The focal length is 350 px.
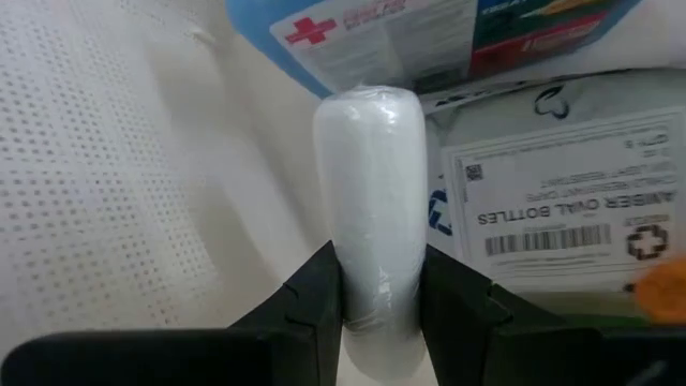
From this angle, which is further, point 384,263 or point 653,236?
point 653,236

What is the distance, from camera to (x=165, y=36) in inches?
8.14

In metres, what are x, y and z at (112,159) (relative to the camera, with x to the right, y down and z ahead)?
(-0.092, -0.013, 0.133)

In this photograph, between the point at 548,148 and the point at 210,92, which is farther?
the point at 210,92

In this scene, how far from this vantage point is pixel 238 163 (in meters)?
0.212

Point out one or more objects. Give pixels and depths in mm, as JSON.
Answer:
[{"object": "blue-white packet", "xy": [429, 33], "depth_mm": 136}, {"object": "white tube", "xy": [372, 204], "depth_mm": 80}]

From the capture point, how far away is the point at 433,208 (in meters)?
0.172

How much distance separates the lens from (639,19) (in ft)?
0.620

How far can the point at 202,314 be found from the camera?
136 millimetres

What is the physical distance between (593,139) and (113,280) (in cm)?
19.6

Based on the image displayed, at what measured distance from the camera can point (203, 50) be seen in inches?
9.47

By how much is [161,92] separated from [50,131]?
0.231 ft

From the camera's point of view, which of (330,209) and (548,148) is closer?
(330,209)

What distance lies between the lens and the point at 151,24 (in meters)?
0.200

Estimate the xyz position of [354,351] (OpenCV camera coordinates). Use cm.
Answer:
(0.1, 4.3, 9.5)

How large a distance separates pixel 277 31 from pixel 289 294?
87 mm

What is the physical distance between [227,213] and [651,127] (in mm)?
198

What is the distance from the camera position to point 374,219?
0.265 feet
